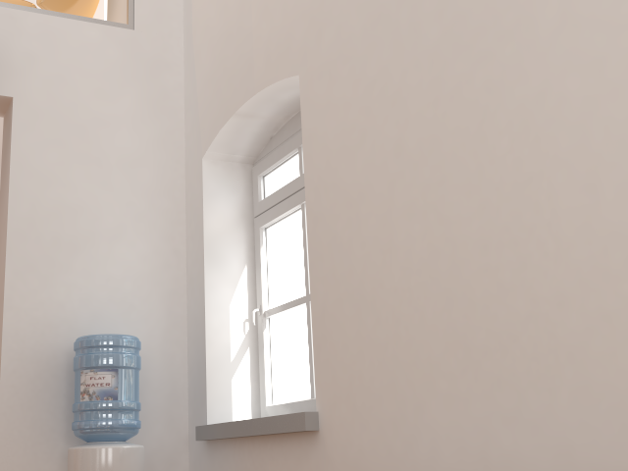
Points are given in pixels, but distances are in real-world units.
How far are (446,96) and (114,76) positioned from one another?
300cm

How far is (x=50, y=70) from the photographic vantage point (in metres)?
5.36

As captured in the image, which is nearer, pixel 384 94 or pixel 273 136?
pixel 384 94

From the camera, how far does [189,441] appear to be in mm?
5200

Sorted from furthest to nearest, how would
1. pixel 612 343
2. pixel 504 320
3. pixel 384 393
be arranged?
pixel 384 393, pixel 504 320, pixel 612 343

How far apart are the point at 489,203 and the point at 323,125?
125 centimetres

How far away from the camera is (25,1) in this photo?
17.7ft

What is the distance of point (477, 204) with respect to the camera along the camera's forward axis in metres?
3.01

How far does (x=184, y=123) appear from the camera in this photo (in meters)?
5.72

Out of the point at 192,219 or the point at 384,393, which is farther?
the point at 192,219

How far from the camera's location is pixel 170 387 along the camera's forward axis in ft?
17.2

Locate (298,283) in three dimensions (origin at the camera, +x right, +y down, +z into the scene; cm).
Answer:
(-10, 30, 550)

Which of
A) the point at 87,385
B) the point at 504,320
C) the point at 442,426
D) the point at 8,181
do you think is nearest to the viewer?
the point at 504,320

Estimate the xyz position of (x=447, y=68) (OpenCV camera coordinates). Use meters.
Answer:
(0.49, -0.61, 3.21)

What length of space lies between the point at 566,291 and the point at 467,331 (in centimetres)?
47

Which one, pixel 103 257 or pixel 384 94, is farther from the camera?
pixel 103 257

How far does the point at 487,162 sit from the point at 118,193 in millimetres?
3002

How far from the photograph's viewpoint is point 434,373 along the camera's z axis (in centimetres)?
315

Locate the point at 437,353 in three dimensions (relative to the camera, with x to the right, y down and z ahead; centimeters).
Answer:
(43, 42, 315)

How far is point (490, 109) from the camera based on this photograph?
298 cm

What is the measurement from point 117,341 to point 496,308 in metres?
2.48

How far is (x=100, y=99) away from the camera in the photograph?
5472mm

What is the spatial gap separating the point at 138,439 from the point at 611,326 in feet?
10.9
